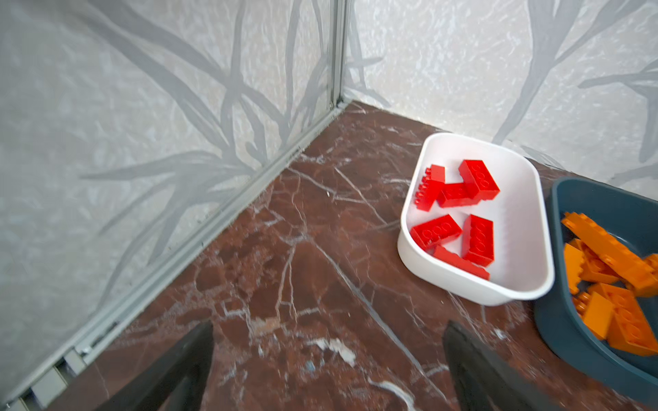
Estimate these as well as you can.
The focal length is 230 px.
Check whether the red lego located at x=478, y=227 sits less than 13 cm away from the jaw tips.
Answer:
Nope.
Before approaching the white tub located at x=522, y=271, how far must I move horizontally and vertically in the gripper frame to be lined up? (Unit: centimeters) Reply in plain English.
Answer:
The alignment correction needed for the white tub located at x=522, y=271 in the tool frame is 24.0 cm to the right and 10.7 cm down.
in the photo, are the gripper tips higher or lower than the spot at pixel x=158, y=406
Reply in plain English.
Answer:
In the photo, the gripper tips appear higher than the spot at pixel x=158, y=406.
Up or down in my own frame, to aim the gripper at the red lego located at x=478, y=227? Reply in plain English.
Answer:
For pointing at the red lego located at x=478, y=227, the required vertical shift in the gripper frame is down.
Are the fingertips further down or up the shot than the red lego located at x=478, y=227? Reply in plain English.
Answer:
In the shot, the fingertips appear further down.
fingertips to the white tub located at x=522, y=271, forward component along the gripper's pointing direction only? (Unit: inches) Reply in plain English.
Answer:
The along-axis distance from the fingertips to the white tub located at x=522, y=271 works out to 6.0 in.
